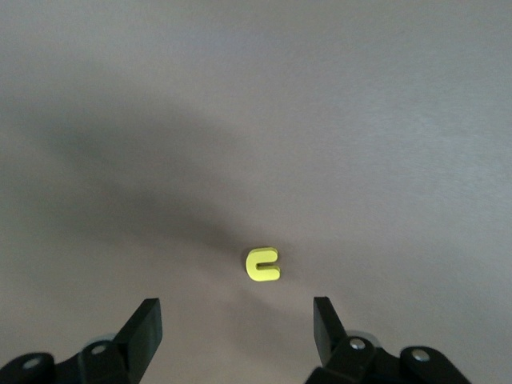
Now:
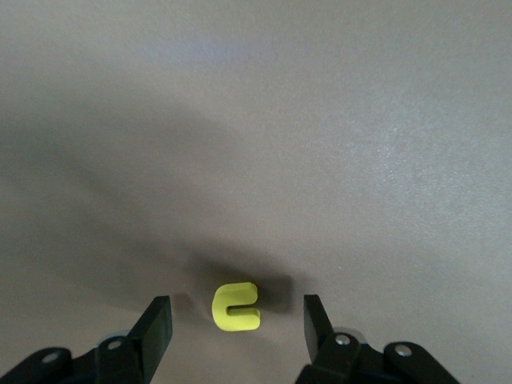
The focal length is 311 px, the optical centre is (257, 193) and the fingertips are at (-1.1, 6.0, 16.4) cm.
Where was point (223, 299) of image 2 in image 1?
[254, 258]
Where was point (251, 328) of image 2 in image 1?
[273, 279]
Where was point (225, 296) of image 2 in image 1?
[255, 256]
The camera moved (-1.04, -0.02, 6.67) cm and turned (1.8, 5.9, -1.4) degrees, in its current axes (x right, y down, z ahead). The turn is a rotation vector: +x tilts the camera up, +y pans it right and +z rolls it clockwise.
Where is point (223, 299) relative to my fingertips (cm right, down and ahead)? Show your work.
In image 1: (254, 258)
Lens distortion: small
Without the rotation = (254, 258) rotated by (-1.8, -5.9, 1.4) degrees = (220, 268)
Parallax in y = 268 - 299 = -31 px
Pixels from centre = 268 - 193 = 75 px
Depth = (focal length × move down - pixels from centre × move ahead) / parallax = (311 × (-0.02) - 75 × 6.67) / (-31) = (-6.22 - 500.25) / (-31) = -506.47 / (-31) = 16.3 cm
Right of the camera = (x - centre x) × depth / focal length = (223 - 257) × 16.3 / 311 = -1.8 cm
Down from the camera = (y - centre y) × depth / focal length = (299 - 193) × 16.3 / 311 = 5.6 cm
Offset = (right, down, depth) - fingertips = (-1.8, 5.6, 16.3) - (-1.1, 6.0, 16.4) = (-0.7, -0.4, -0.1) cm
Is that point where the fingertips would close? yes
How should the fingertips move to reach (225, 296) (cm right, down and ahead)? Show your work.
In image 1: (255, 256)
Lens distortion: small
Without the rotation = (255, 256) rotated by (-1.8, -5.9, 1.4) degrees = (221, 266)
Parallax in y = 266 - 296 = -30 px
Pixels from centre = 266 - 193 = 73 px
Depth = (focal length × move down - pixels from centre × move ahead) / parallax = (311 × (-0.02) - 73 × 6.67) / (-30) = (-6.22 - 486.91) / (-30) = -493.13 / (-30) = 16.4 cm
Right of the camera = (x - centre x) × depth / focal length = (225 - 257) × 16.4 / 311 = -1.7 cm
Down from the camera = (y - centre y) × depth / focal length = (296 - 193) × 16.4 / 311 = 5.4 cm
Offset = (right, down, depth) - fingertips = (-1.7, 5.4, 16.4) - (-1.1, 6.0, 16.4) = (-0.6, -0.6, 0.0) cm
Is that point where the fingertips would close? yes
